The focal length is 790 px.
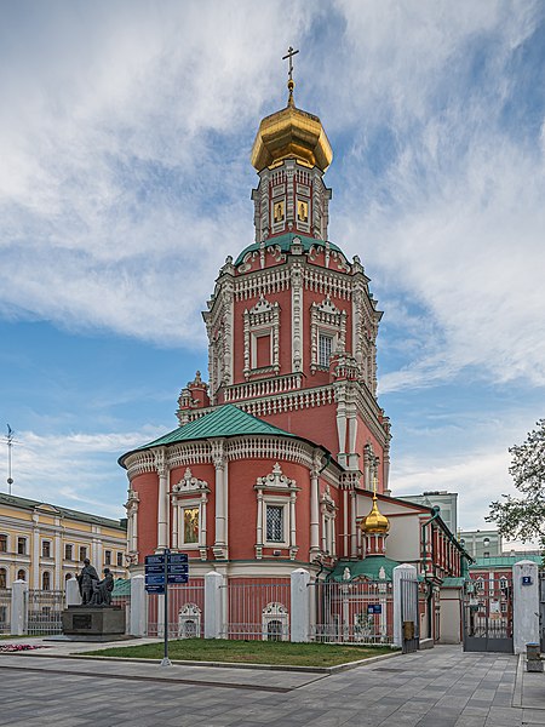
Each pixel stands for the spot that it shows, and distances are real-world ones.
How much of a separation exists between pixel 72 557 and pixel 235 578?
34.0 metres

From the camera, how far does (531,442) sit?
25844 mm

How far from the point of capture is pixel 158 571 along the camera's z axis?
18875 millimetres

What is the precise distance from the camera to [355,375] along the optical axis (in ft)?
118

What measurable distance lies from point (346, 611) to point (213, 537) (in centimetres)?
588

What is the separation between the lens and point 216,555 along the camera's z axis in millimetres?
28391

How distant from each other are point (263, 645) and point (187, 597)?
6.66m

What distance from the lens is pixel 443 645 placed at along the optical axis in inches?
1272

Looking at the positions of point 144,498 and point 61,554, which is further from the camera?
point 61,554

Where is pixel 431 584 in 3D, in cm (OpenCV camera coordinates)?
(712, 988, 3525)

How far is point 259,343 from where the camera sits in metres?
38.3

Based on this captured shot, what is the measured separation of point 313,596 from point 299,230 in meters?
20.4

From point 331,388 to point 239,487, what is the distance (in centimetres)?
830

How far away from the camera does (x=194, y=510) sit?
29703 millimetres

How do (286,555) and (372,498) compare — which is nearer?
(286,555)

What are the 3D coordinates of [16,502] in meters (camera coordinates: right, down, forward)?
(-17.60, 9.53, 54.19)

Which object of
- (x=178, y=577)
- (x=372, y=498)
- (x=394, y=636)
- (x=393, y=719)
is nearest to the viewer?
(x=393, y=719)

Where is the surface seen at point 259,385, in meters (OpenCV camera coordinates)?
(-0.60, 1.06, 37.19)

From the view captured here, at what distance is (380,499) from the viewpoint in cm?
3600

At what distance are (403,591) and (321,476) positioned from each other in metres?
9.24

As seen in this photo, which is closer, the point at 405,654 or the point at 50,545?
the point at 405,654

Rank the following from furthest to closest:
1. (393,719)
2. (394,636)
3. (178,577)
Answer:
(394,636) > (178,577) > (393,719)

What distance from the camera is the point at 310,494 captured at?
30734mm
